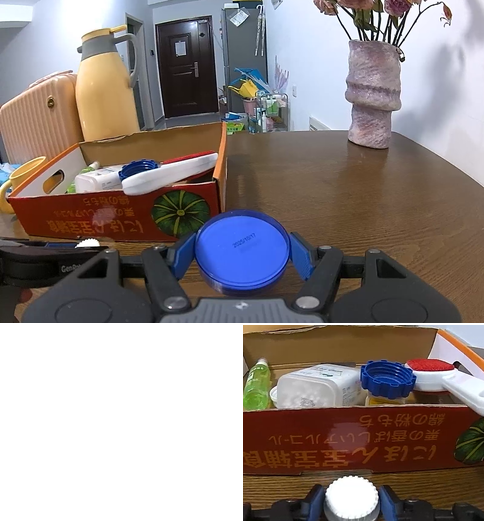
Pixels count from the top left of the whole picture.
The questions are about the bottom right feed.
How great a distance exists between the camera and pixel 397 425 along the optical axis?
15.1cm

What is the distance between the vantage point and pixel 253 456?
15.8 cm

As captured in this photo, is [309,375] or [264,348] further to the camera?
[264,348]

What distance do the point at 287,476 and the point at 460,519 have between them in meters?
0.141

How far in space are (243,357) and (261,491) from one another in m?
0.253

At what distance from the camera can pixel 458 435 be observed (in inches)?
6.40

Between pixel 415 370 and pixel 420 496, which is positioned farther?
pixel 415 370

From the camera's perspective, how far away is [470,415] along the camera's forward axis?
15.1 centimetres

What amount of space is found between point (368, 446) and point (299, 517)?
80 mm

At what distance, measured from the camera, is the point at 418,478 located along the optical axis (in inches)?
7.17

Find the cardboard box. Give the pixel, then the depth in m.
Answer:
(305, 441), 0.153 m

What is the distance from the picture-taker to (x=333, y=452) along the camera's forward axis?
0.163m

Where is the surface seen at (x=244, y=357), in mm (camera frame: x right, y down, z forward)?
(-193, -110, 325)

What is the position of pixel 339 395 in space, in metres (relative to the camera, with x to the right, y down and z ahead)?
(-0.020, -0.023, 0.189)

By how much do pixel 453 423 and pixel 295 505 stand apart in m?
0.117

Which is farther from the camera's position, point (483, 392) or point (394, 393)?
point (394, 393)

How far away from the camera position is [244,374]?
33.1 cm

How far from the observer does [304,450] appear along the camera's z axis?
0.518ft
